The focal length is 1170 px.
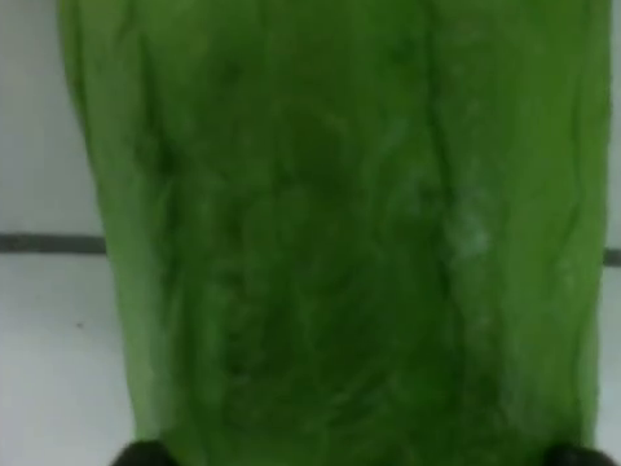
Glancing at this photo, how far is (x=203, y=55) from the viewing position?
0.301ft

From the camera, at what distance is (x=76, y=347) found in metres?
0.140

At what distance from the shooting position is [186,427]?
102mm

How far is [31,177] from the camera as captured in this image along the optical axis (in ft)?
0.438

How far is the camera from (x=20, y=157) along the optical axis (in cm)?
13.3

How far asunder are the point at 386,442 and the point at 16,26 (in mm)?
63

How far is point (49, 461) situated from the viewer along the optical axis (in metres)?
0.144

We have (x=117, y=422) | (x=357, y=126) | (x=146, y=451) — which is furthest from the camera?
(x=117, y=422)

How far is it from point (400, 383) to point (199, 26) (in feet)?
0.111

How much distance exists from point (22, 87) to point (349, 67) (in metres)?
0.052

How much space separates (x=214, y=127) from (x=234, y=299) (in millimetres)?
14

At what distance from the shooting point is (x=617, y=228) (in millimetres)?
146

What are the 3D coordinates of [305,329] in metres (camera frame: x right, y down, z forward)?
(0.000, 0.008, 0.097)

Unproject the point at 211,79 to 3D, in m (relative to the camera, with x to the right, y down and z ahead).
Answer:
(-0.008, -0.012, 0.092)

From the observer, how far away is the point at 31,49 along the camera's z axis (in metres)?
0.129

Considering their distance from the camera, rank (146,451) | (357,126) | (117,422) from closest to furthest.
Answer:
1. (357,126)
2. (146,451)
3. (117,422)

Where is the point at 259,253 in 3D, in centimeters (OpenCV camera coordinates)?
(-0.4, 0.2, 9.5)

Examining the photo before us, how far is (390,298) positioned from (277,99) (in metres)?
0.019

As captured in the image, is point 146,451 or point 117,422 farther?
point 117,422

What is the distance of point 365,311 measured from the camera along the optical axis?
96 mm

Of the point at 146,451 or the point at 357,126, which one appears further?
the point at 146,451
